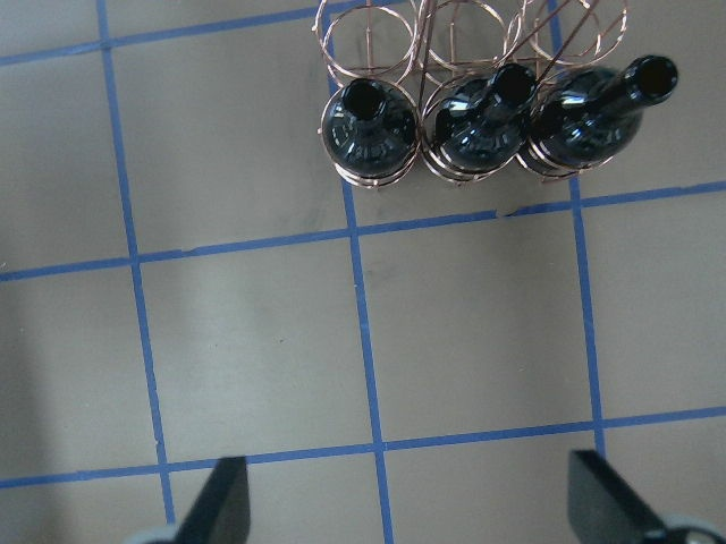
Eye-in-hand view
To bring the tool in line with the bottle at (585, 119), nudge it right.
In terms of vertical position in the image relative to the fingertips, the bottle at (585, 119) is further up.
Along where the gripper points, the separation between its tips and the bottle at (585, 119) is 23 centimetres.
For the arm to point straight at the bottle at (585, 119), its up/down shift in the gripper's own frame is 15 centimetres up.
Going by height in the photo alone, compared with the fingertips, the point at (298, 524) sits lower.
